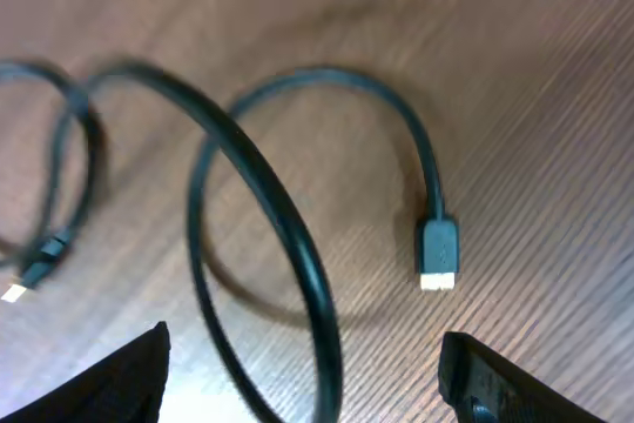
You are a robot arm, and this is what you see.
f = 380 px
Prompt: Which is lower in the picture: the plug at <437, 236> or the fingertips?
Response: The fingertips

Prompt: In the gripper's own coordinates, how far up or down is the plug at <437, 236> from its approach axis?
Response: Up: 4 millimetres

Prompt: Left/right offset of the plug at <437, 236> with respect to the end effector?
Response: Right: 47 millimetres

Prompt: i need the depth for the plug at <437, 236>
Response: 140 millimetres

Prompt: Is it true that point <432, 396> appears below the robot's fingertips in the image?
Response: Yes

